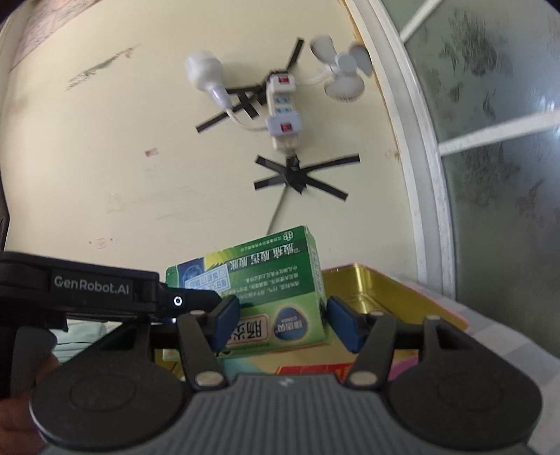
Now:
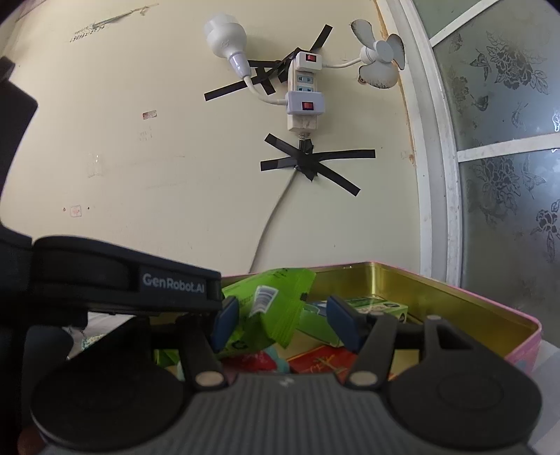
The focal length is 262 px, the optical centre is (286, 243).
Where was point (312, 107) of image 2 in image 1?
[290, 128]
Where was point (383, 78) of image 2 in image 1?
[348, 90]
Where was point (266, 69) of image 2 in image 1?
[247, 94]
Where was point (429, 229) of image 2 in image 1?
[420, 222]
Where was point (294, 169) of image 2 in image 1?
[284, 184]
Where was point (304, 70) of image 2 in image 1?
[279, 92]
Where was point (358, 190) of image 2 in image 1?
[346, 195]
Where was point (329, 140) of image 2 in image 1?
[314, 152]
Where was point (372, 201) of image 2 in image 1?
[362, 204]
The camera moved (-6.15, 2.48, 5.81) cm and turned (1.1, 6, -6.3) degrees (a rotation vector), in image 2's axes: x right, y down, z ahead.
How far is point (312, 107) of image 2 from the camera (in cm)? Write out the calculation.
Same point in image 1: (290, 128)
Lens distortion: too large to triangulate
Depth by eye: about 40.6 cm
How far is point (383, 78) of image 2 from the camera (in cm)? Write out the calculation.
Same point in image 1: (348, 90)
Lens distortion: too large to triangulate
Depth by eye: about 33.5 cm
